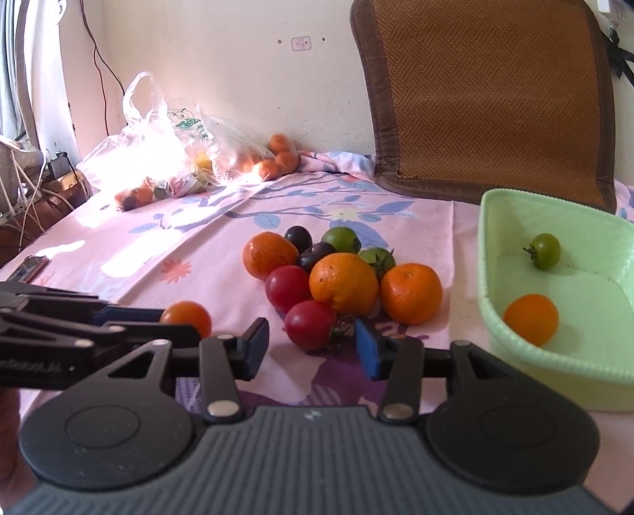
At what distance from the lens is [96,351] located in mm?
92

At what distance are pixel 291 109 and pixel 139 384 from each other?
0.470m

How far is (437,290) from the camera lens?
15.1cm

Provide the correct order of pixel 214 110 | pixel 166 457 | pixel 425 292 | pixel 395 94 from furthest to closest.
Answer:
1. pixel 214 110
2. pixel 395 94
3. pixel 425 292
4. pixel 166 457

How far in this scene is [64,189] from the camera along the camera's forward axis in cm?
53.4

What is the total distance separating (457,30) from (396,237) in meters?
0.294

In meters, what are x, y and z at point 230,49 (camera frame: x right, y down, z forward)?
(-0.139, -0.360, 0.416)

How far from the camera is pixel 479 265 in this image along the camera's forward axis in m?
0.118

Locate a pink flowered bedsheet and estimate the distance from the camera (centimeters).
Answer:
[222,254], 25.2 centimeters

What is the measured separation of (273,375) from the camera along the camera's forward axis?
14.4cm

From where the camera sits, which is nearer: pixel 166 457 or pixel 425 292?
pixel 166 457

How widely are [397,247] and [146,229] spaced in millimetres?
286

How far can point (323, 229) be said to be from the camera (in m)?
0.269

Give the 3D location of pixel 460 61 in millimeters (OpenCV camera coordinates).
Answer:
(196, -249, 287)

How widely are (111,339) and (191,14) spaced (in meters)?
0.592

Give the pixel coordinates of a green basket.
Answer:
[491,301]

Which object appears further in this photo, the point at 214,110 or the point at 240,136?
the point at 214,110

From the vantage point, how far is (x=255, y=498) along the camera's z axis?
33mm

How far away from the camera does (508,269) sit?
183 mm
